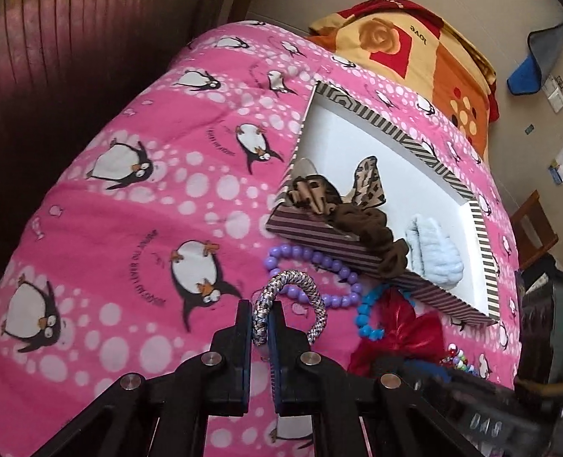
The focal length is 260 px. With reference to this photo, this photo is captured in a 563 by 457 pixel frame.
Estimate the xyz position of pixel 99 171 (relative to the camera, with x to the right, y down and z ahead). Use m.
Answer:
(-0.138, -0.047, 0.161)

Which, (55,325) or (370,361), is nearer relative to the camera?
(55,325)

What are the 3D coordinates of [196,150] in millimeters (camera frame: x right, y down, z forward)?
(-70, -66, 203)

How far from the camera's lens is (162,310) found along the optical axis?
14.0 centimetres

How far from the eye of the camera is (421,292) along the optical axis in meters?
0.218

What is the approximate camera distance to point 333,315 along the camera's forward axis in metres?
0.188

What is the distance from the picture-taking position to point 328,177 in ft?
0.844

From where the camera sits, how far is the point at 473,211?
0.355 m

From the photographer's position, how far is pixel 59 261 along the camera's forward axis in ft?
0.401

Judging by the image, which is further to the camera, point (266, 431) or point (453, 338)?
point (453, 338)

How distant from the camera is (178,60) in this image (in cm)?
34.7

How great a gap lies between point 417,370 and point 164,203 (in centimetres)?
20.9

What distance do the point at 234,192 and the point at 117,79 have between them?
381 millimetres

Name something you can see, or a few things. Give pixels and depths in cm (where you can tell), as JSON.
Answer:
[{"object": "striped box", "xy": [421, 286], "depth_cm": 20.8}, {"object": "braided silver hair tie", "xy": [295, 292]}, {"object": "pink penguin blanket", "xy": [126, 225], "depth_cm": 15.4}]

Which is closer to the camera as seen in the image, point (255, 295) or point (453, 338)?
point (255, 295)

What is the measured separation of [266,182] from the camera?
0.726ft

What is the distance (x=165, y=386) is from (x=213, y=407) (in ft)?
0.054

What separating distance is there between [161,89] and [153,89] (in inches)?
0.40
